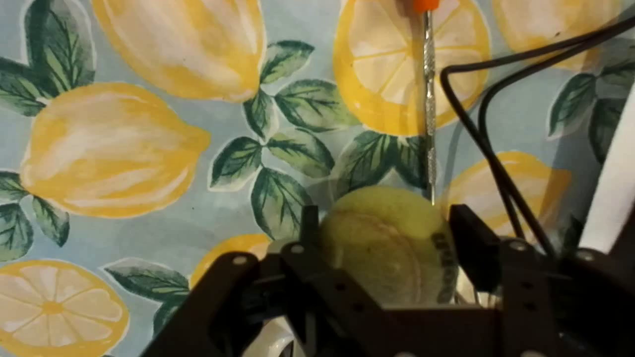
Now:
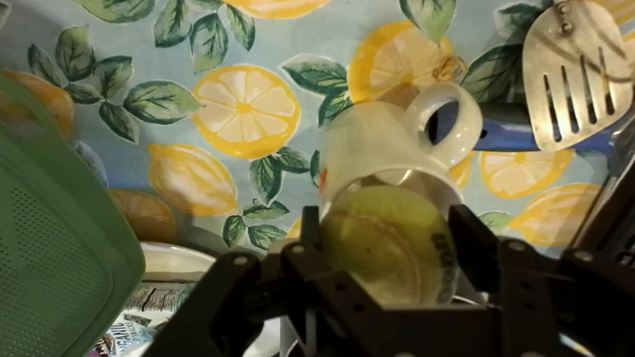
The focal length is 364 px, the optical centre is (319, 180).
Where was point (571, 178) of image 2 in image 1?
out of view
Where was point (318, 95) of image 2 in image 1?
[153, 302]
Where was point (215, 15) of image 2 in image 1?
[19, 204]
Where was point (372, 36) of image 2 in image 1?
[221, 247]
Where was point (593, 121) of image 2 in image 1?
out of view
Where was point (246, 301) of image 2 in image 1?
on the gripper
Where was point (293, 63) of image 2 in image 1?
[120, 266]
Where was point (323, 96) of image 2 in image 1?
[160, 303]
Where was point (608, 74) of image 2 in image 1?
hidden
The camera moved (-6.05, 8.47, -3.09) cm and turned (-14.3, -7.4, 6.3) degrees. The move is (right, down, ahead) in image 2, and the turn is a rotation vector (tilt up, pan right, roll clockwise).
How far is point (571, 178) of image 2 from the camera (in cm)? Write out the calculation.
Same point in image 1: out of view, so can't triangulate
Depth by eye ≈ 30.3 cm
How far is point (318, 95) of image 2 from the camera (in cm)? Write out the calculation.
Same point in image 1: (153, 302)
Lens distortion: small
With the camera's turn undone = (153, 302) rotated by (14.3, 7.4, -6.3) degrees = (222, 217)
Shift in y = 217 − 95 = 122 px
Pixels from centre = 217 − 180 = 37 px
Depth = (focal length × move down − pixels from centre × move ahead) / shift = (364 × 8.47 − 37 × (-3.09)) / 122 = (3083.08 − (-114.33)) / 122 = 3197.41 / 122 = 26.2 cm
